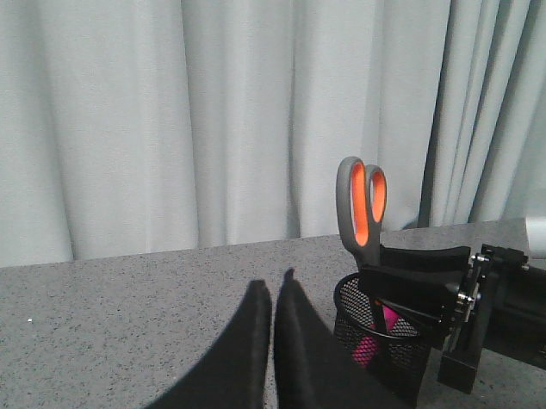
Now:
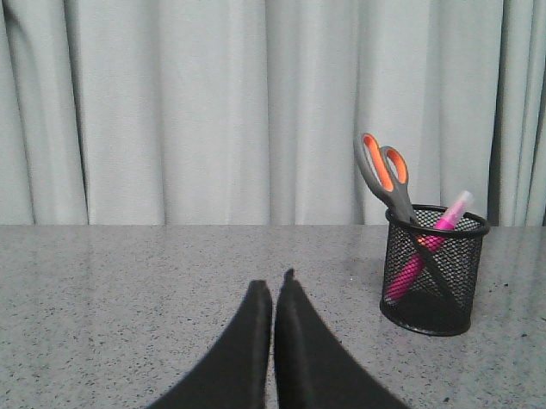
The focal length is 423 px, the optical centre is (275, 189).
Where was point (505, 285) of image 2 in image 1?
hidden
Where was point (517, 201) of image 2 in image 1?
[448, 199]
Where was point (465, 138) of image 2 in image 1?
[403, 137]
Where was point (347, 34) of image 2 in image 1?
[282, 28]
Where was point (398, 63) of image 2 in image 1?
[339, 64]
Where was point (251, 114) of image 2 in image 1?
[171, 129]
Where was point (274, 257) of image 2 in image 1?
[206, 306]
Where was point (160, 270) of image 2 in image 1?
[69, 348]
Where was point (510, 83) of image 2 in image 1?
[452, 83]
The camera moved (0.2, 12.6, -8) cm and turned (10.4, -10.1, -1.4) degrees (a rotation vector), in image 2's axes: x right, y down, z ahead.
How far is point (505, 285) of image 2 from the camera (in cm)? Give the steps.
In image 1: hidden, so can't triangulate
Estimated depth: about 47.9 cm
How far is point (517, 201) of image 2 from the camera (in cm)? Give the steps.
In image 1: (448, 199)
Lens distortion: small
With the camera's turn undone = (448, 199) rotated by (-10.4, 10.1, 1.4) degrees = (547, 288)
Disparity in y = 288 - 201 = 87 px
Pixels from centre = 288 - 189 = 99 px
Depth = (focal length * move down - pixels from centre * move ahead) / disparity = (423 * 12.6 - 99 * (-8)) / 87 = (5329.8 - (-792)) / 87 = 6121.8 / 87 = 70.4 cm
